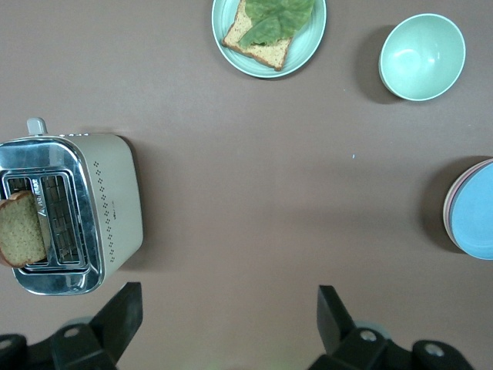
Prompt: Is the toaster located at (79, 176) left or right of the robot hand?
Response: left

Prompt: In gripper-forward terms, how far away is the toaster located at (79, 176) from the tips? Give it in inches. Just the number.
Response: 10.9

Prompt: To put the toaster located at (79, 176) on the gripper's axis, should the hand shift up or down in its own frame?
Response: up

